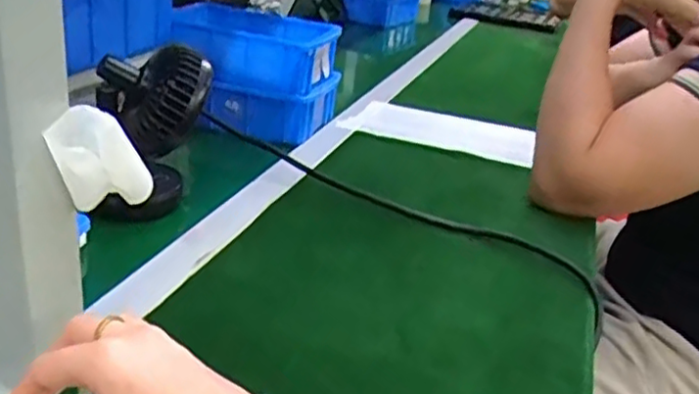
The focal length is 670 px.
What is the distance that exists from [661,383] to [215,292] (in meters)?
0.555

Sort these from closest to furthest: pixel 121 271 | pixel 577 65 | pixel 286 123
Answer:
pixel 121 271 < pixel 577 65 < pixel 286 123

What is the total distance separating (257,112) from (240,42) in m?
0.083

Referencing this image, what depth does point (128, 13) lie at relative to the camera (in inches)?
27.81

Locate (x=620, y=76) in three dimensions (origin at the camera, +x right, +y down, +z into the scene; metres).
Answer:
(0.343, -0.152, 0.854)

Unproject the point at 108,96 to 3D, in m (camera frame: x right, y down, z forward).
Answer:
(-0.210, -0.087, 0.587)

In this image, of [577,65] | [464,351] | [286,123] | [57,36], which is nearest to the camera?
[57,36]

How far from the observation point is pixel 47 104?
33.4cm

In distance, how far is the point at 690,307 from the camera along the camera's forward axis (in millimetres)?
782

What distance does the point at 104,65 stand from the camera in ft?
1.899

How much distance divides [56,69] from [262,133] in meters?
0.483

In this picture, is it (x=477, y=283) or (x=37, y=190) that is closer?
(x=37, y=190)

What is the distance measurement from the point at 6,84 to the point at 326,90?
1.855 feet

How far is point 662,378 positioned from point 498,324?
381mm

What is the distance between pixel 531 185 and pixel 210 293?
0.375m

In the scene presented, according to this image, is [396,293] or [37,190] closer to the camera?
[37,190]

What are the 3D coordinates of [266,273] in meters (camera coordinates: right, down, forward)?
(-0.067, 0.062, 0.546)

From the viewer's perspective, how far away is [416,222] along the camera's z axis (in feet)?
2.088

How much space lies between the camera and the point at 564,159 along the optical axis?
85.9 centimetres

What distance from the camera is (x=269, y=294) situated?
0.517 m

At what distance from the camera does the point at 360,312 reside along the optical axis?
0.506 meters

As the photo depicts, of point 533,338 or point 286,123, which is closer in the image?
point 533,338

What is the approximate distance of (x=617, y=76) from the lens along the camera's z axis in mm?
873
